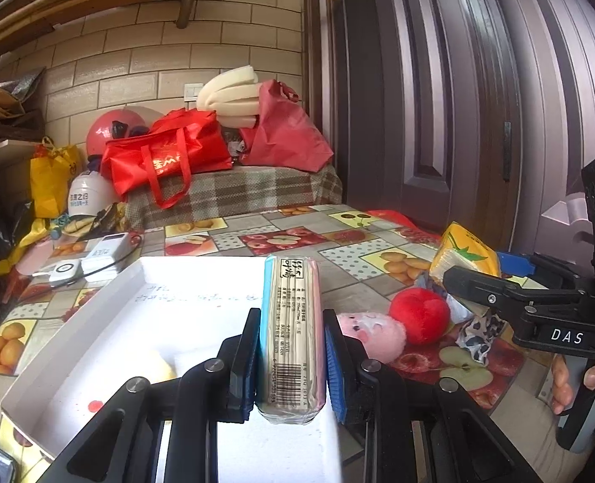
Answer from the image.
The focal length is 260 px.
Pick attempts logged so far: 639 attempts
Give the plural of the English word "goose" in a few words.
The plural is "geese".
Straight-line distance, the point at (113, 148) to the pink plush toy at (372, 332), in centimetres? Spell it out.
Eighty-three centimetres
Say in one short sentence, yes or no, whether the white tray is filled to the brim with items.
No, most of the white tray is empty.
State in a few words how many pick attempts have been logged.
639 attempts
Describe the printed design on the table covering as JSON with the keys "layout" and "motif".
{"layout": "patchwork of squares", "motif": "fruit"}
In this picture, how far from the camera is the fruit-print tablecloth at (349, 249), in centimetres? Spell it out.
Forty-nine centimetres
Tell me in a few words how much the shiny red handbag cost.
Can't tell from the photo.
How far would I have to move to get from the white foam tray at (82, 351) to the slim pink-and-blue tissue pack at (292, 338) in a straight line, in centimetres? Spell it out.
Twenty-five centimetres
